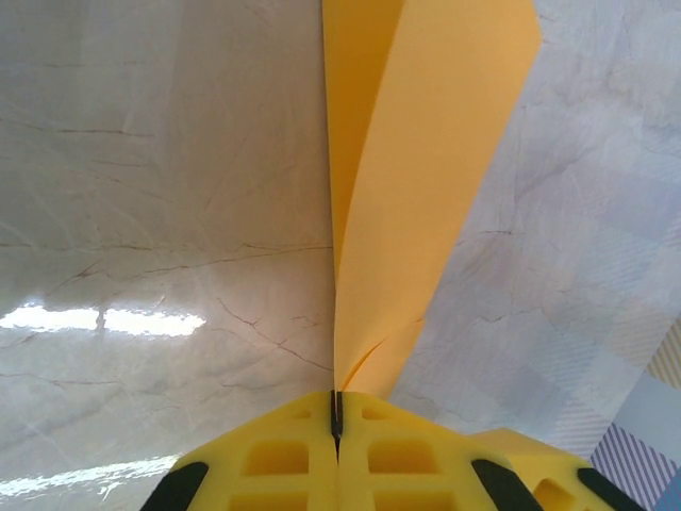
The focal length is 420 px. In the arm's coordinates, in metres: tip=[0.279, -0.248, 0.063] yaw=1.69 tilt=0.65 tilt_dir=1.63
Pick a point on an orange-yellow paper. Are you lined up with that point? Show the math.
Orange-yellow paper: pixel (417, 122)
Spot straight below the gripper: (244, 318)
Error right in the image ≈ 0.066 m
Error up in the image ≈ 0.049 m
Image right, in the arm's axes = (cos(yaw), sin(yaw)) = (cos(1.69), sin(1.69)) = (-0.119, 0.993)
Image up, in the arm's axes = (-sin(yaw), cos(yaw)) = (-0.993, -0.119)
Move = error right · image right + error up · image up = 0.066 · (-0.119, 0.993) + 0.049 · (-0.993, -0.119) = (-0.057, 0.060) m
New position = tip + move = (0.279, -0.248) + (-0.057, 0.060) = (0.222, -0.188) m
Distance to move = √((-0.057)² + 0.060²) = 0.083 m
Lined up (within 0.02 m)? 0.083 ≥ 0.02, so no
